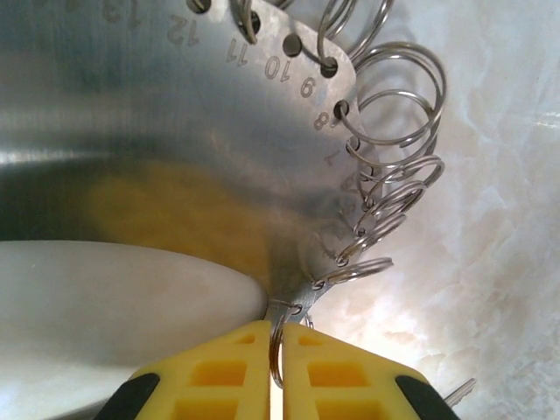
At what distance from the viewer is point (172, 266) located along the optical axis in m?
0.078

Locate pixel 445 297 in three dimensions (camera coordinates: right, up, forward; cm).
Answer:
(7.2, -3.5, 14.3)

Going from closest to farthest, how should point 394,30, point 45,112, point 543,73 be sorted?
point 45,112 < point 394,30 < point 543,73

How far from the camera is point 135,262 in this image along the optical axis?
74mm

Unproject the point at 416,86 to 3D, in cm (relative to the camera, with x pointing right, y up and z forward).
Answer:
(3.7, 3.3, 8.9)

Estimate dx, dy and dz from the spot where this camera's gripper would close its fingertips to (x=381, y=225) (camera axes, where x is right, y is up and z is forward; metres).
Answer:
(0.031, 0.030, 0.010)

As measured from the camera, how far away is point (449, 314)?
0.150 metres

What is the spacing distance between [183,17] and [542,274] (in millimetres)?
208

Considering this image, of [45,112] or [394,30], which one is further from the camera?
[394,30]

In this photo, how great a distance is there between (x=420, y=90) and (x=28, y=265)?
0.322 feet

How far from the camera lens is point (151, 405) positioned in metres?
0.056

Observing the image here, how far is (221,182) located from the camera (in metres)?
0.075

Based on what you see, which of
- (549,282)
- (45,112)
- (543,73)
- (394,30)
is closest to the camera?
(45,112)

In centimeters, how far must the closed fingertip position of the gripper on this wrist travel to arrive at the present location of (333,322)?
2.9

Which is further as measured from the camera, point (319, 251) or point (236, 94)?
point (319, 251)

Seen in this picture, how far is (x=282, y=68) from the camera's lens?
0.232 feet

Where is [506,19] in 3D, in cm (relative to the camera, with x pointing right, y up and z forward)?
(6.4, 5.3, 9.3)

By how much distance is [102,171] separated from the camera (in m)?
0.064

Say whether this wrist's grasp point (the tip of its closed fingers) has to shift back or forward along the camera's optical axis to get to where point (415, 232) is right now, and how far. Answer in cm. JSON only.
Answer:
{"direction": "forward", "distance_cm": 2.1}

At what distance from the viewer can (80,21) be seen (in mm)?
53

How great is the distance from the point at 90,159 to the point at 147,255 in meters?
0.023

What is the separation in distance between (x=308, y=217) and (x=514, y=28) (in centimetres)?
8.0

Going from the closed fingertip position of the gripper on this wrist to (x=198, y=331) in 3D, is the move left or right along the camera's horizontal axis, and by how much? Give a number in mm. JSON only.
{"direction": "left", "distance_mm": 21}

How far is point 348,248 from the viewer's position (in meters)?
0.102
